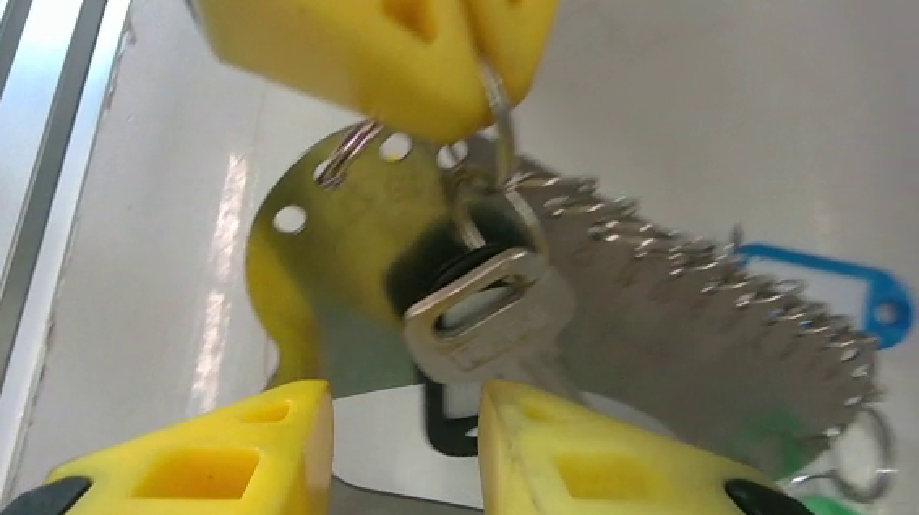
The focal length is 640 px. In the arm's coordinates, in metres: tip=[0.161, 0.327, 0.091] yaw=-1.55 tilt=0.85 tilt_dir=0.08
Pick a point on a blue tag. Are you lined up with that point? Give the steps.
Blue tag: pixel (866, 293)
Going straight down, the gripper lands at: (423, 424)
Error right in the picture: about 0.120 m
Error up in the picture: about 0.034 m
Picture right, in the arm's axes = (cos(yaw), sin(yaw)) = (cos(-1.55), sin(-1.55)) = (0.021, -1.000)
Picture up, in the arm's axes = (-sin(yaw), cos(yaw)) = (1.000, 0.021)
Move = error right * picture right + error up * picture up = 0.120 * (0.021, -1.000) + 0.034 * (1.000, 0.021) = (0.037, -0.119) m
Goal = tip + move = (0.161, 0.327) + (0.037, -0.119) = (0.198, 0.208) m
Distance to move = sqrt(0.037^2 + (-0.119)^2) = 0.125 m
Lined up (within 0.02 m)? 0.125 >= 0.02, so no
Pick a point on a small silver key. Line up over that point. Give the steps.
Small silver key: pixel (527, 313)
Going straight down, the gripper lands at: (423, 424)
Error right in the picture: about 0.018 m
Error up in the picture: about 0.015 m
Picture right, in the arm's axes = (cos(yaw), sin(yaw)) = (cos(-1.55), sin(-1.55)) = (0.021, -1.000)
Picture up, in the arm's axes = (-sin(yaw), cos(yaw)) = (1.000, 0.021)
Move = error right * picture right + error up * picture up = 0.018 * (0.021, -1.000) + 0.015 * (1.000, 0.021) = (0.015, -0.018) m
Goal = tip + move = (0.161, 0.327) + (0.015, -0.018) = (0.176, 0.309) m
Distance to move = sqrt(0.015^2 + (-0.018)^2) = 0.023 m
Lined up to begin with (within 0.02 m)? 0.023 >= 0.02, so no
